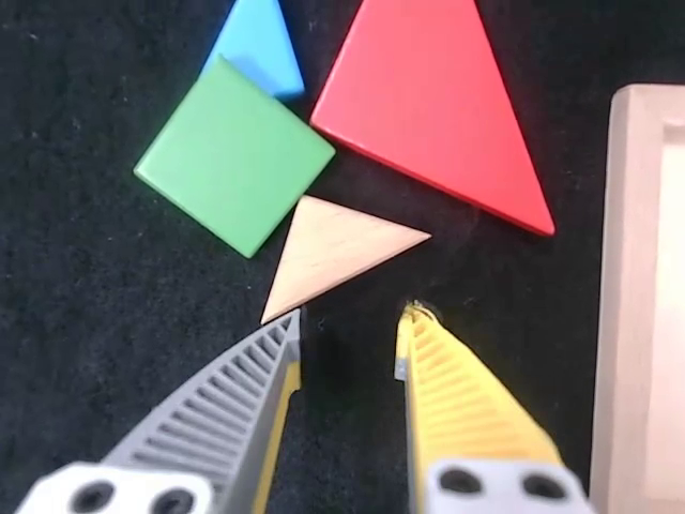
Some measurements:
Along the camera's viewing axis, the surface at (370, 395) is 0.132 m out.
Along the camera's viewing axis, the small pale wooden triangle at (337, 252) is 0.123 m out.
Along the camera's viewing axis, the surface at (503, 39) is 0.129 m out.
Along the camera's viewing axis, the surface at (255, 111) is 0.117 m out.
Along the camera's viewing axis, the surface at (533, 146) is 0.130 m out.
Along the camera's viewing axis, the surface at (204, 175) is 0.119 m out.
